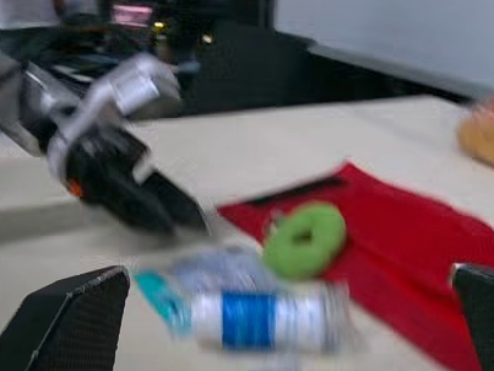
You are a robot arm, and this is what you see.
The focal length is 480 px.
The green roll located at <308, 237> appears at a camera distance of 38.2 centimeters.
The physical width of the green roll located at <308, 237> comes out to 7.4 centimeters.
